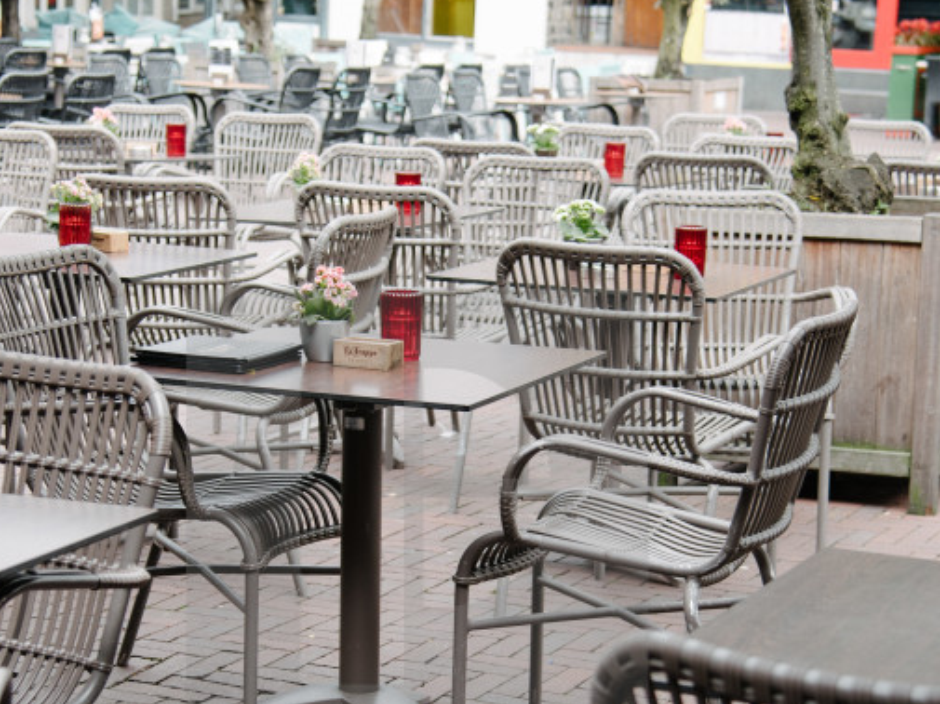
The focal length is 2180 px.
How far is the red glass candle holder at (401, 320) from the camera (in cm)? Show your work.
Edge pixels: (408, 288), (406, 361)
True size ≈ 15.8 cm
Size in the image = √((408 − 406)² + (361 − 288)²) = 73 px
Distance = focal length × true size / size in the image = 2180 × 15.8 / 73 = 471.8 cm
